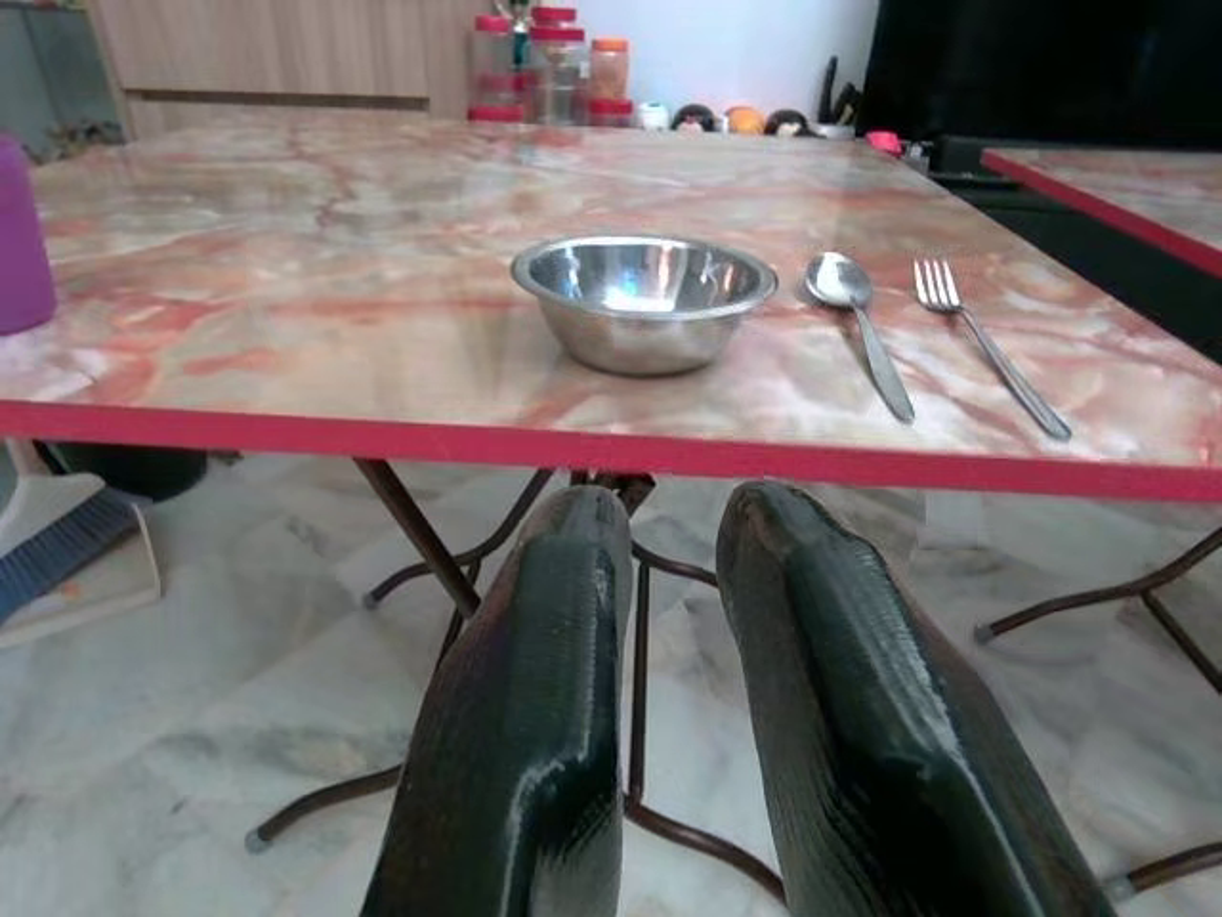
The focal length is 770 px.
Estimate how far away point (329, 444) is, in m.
0.315
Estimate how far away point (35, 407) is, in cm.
31.7
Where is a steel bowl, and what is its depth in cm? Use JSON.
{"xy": [676, 285], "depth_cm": 39.6}
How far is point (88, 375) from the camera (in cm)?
33.5
